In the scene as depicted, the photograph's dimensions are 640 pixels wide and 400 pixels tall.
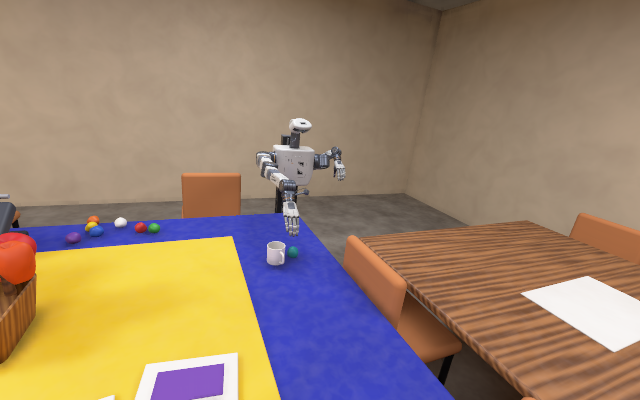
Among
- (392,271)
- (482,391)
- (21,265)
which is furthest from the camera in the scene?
(482,391)

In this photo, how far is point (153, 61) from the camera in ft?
11.253

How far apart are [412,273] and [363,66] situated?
3802 mm

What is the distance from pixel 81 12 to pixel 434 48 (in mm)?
4742

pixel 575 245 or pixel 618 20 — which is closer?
pixel 575 245

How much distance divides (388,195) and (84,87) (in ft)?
14.996

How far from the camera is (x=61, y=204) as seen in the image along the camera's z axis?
355.4 centimetres

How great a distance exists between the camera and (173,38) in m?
3.430

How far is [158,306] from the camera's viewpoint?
109.3 cm

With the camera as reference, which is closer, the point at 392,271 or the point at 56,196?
the point at 392,271

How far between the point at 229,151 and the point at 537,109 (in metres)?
3.897

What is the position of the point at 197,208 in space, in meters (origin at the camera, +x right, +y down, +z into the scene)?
(-0.962, 0.067, 2.303)

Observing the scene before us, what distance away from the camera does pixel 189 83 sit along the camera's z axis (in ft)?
11.960

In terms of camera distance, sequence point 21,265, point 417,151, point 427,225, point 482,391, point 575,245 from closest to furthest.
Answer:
point 21,265, point 482,391, point 575,245, point 427,225, point 417,151

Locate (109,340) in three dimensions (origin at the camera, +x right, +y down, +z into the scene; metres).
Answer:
(-0.668, 0.446, 0.931)

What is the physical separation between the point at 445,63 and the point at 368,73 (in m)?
1.259

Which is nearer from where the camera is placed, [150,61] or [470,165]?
[150,61]

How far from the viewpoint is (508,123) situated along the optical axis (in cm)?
376.0

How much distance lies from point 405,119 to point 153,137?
12.733 feet

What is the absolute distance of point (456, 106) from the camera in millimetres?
4478

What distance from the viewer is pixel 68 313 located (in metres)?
1.017

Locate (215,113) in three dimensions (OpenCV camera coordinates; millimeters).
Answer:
(-1381, -1143, 3876)

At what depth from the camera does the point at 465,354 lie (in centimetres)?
200.3
